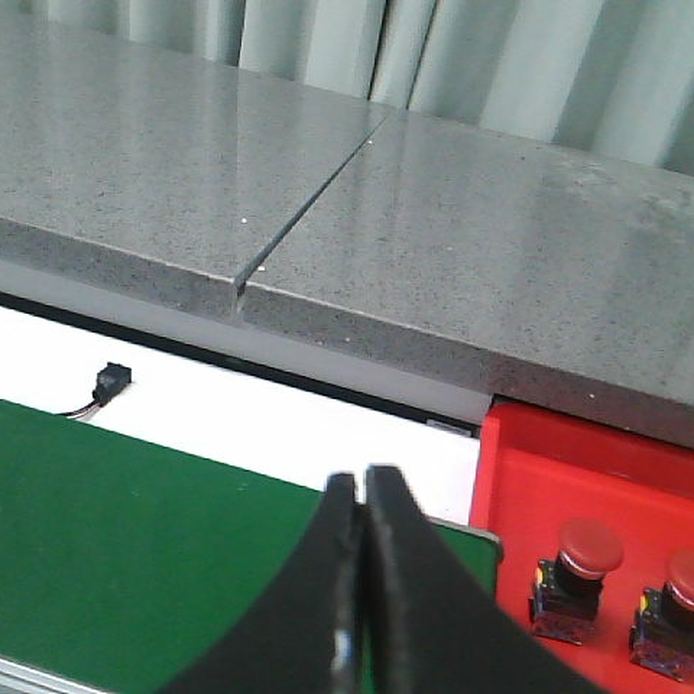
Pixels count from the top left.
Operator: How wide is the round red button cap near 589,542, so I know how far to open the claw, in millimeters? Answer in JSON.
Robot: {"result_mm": 37}
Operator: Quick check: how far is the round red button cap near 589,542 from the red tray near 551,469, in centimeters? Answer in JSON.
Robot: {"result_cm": 16.8}
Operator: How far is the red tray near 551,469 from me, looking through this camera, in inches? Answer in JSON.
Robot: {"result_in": 23.0}
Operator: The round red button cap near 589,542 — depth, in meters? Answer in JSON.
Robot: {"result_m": 0.419}
